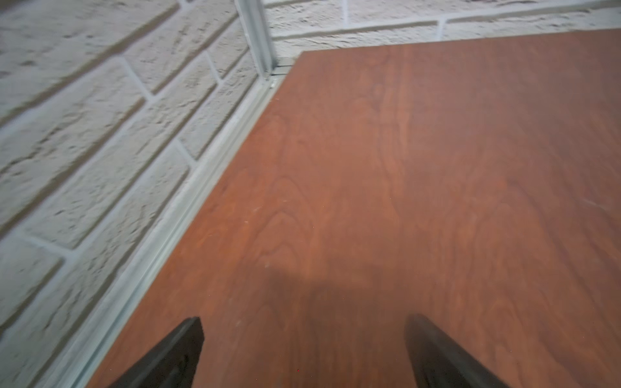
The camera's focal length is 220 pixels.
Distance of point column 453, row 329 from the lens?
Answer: around 12.9 cm
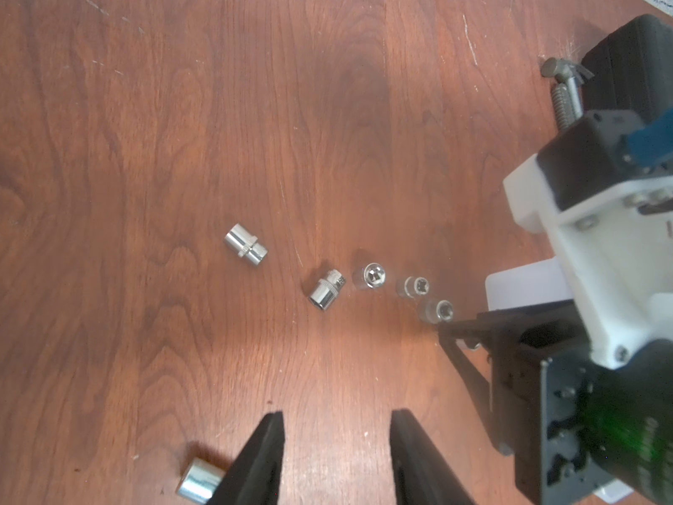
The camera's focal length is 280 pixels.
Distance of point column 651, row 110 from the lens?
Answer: around 28.0 cm
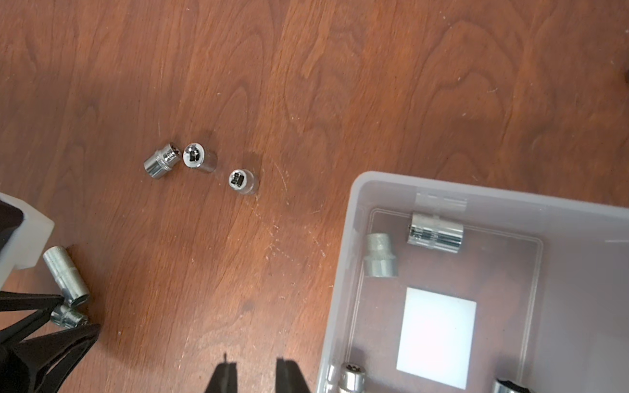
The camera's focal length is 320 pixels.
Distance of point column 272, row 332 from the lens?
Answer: around 21.3 cm
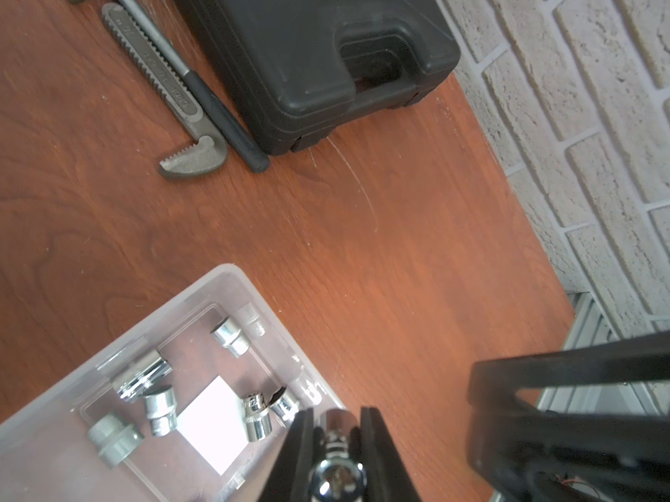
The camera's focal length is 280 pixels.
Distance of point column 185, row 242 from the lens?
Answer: around 20.1 cm
